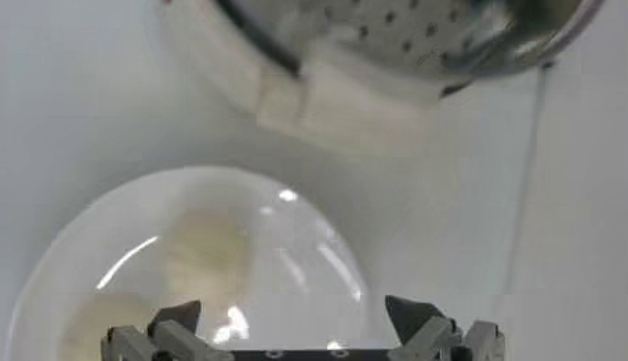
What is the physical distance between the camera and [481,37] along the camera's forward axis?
1.141 ft

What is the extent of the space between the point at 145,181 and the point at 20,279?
127 mm

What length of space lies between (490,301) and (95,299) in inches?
16.54

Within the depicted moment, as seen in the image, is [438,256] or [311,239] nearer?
[311,239]

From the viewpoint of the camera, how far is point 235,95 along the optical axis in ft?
1.196

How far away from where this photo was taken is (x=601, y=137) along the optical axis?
0.501 m

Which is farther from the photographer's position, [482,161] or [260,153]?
[482,161]

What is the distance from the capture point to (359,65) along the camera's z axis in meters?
0.237

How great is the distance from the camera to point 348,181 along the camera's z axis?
0.459m

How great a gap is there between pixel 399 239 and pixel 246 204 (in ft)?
0.576

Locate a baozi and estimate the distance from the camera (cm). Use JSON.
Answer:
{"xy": [202, 252], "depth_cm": 39.2}

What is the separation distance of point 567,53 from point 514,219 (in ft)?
0.685

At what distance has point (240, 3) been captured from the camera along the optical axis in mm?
260

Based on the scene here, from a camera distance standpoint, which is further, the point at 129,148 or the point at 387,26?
the point at 129,148

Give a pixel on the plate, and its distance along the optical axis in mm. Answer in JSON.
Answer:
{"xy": [307, 252], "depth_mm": 422}

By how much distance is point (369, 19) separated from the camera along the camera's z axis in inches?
12.30

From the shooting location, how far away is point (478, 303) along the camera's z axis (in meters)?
0.522

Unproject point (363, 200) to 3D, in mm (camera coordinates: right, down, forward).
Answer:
(49, 21, 466)

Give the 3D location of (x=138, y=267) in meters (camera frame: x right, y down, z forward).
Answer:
(-0.148, 0.074, 0.370)
